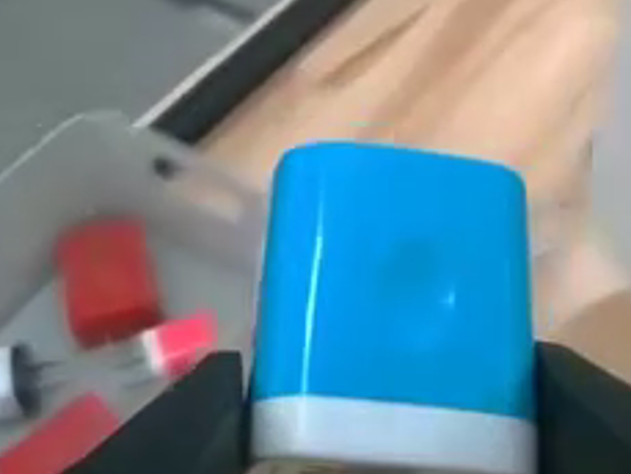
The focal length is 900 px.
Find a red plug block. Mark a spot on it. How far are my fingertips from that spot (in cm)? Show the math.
Where the fingertips would meet: pixel (394, 390), depth ≈ 11.0 cm
Red plug block: pixel (100, 252), depth ≈ 47.2 cm
Forward = object depth − fingertip depth = 47.2 − 11.0 = 36.2 cm
Right of the fingertips ≈ -12.1 cm
Down from the fingertips ≈ -1.0 cm
Total distance = √(forward² + right² + down²) = √(36.2² + (-12.1)² + (-1.0)²) = 38.2 cm
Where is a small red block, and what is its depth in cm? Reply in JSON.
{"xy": [81, 417], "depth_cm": 39.9}
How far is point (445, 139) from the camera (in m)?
0.557
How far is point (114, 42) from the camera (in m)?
2.023
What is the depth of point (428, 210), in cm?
10.1
